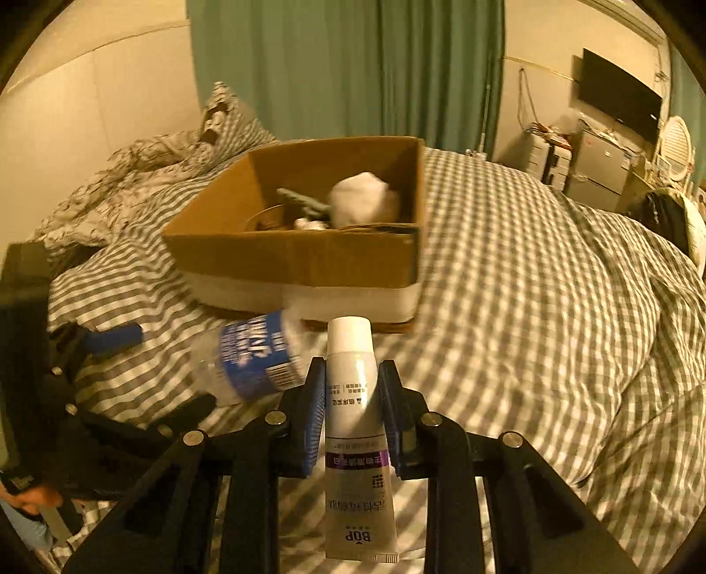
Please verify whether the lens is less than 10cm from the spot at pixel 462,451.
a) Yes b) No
a

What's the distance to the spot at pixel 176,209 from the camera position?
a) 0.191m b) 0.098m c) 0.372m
c

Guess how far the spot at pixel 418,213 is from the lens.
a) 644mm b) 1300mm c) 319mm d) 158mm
d

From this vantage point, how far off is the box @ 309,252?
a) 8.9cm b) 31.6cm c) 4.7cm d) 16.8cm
d

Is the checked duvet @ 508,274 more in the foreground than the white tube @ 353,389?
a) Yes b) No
b

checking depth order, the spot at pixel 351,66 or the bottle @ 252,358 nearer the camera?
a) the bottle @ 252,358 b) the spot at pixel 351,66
a

